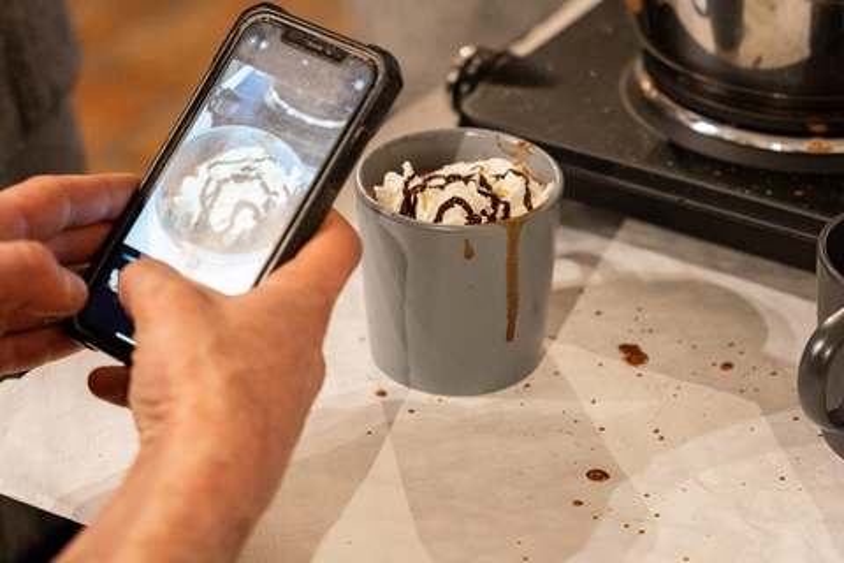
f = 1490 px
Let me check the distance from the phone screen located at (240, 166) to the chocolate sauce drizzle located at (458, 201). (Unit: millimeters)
The chocolate sauce drizzle located at (458, 201) lies at a distance from the phone screen located at (240, 166) of about 86 mm.
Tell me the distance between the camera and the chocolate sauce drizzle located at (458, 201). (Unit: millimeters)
The distance from the camera to the chocolate sauce drizzle located at (458, 201) is 578 mm.
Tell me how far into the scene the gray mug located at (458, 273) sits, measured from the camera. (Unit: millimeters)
The depth of the gray mug located at (458, 273) is 573 mm.
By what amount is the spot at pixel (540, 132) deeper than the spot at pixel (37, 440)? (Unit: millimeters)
Relative to the camera, the spot at pixel (540, 132) is deeper than the spot at pixel (37, 440) by 97 mm.
